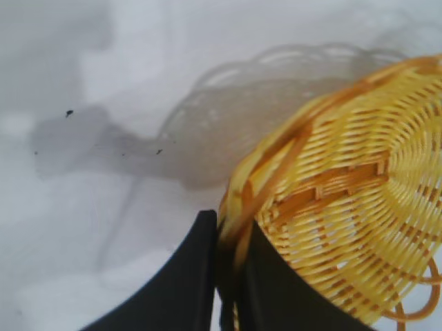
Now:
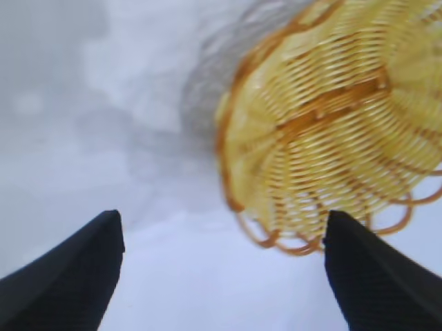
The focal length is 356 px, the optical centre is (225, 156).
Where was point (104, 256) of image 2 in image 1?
on the gripper
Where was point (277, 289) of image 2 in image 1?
out of view
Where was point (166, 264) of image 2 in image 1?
out of view
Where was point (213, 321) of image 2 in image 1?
out of view
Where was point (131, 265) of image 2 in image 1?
out of view
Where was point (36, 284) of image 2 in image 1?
on the gripper
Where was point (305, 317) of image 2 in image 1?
out of view
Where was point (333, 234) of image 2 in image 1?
on the gripper
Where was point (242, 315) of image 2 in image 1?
out of view
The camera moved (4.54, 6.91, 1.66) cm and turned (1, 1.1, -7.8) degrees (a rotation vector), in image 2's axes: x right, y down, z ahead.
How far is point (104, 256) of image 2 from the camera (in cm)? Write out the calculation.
Match in image 1: it moves with the camera, so can't triangulate
Depth by eye ≈ 10.6 cm
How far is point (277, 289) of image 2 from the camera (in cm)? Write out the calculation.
Match in image 1: out of view, so can't triangulate
Depth by eye ≈ 25.9 cm
